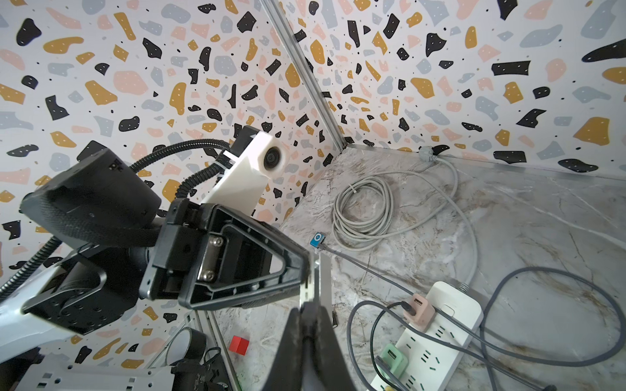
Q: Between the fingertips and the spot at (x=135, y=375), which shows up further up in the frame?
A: the fingertips
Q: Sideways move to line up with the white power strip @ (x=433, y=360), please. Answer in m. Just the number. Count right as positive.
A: +0.187
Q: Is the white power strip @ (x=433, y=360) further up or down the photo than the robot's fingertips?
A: down
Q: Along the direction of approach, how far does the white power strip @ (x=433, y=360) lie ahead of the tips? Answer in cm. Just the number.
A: 12.9
